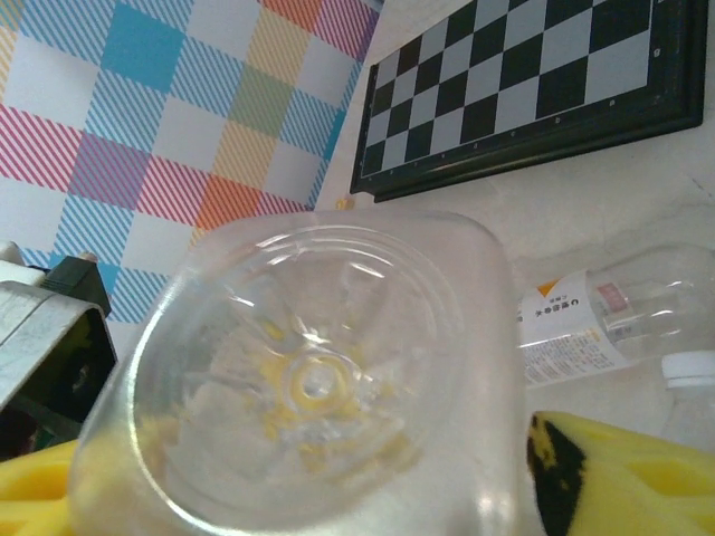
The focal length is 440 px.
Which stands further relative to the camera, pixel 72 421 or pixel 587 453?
pixel 72 421

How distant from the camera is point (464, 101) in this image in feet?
1.385

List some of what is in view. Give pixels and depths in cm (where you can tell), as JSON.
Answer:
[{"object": "clear bottle", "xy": [613, 313]}, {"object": "black-and-grey chequered board", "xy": [525, 89], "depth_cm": 36.5}]

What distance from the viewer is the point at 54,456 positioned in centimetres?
7.2

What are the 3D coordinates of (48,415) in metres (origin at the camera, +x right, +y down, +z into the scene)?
(-0.076, 0.037, 0.109)

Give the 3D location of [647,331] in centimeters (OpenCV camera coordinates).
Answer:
(19.7, 4.1, 29.1)

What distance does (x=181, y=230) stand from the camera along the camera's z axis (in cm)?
68.3

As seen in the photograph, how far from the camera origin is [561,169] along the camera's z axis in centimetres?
36.8

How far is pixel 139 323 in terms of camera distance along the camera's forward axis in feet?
2.259

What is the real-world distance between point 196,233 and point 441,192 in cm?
40.9

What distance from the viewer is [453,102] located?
0.435m

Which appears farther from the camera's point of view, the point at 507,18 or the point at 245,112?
the point at 245,112

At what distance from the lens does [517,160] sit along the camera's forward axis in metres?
0.387

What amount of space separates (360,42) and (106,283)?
22.21 inches

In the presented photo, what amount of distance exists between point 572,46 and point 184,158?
53.0 centimetres

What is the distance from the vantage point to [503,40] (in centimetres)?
39.7

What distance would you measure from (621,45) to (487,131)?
114 millimetres

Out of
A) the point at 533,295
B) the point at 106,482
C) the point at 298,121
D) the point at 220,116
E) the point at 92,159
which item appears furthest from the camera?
the point at 298,121
